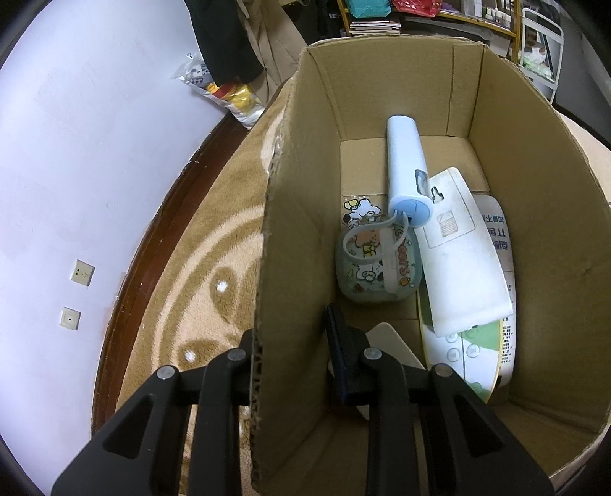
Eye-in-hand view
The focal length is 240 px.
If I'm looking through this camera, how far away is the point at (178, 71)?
62.6 cm
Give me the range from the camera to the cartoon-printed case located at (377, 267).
13.6 cm
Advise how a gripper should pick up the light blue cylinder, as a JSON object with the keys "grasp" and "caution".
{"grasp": "Close the jaws gently across the sides of the cylinder's body", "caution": "Lift slowly, as the strap near its lower end may catch on neighbouring items"}
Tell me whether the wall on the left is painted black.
No, it isn't.
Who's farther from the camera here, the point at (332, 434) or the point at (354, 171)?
the point at (354, 171)
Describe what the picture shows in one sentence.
A black gripper reaches over an open cardboard box holding a pale blue cylinder, a cartoon-printed item and some white packages, with a patterned brown rug and a pale wall beside it.
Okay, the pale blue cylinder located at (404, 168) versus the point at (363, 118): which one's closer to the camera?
the pale blue cylinder located at (404, 168)
